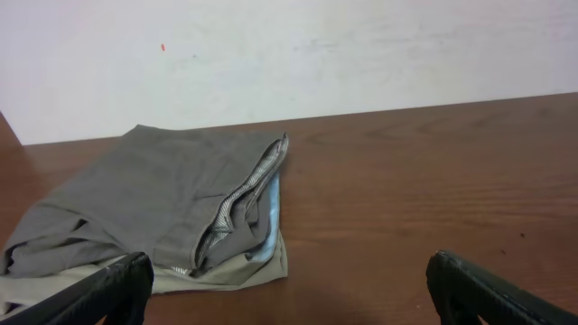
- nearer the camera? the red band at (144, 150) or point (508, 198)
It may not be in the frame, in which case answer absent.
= absent
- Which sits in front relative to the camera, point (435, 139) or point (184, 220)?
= point (184, 220)
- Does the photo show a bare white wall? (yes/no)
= yes
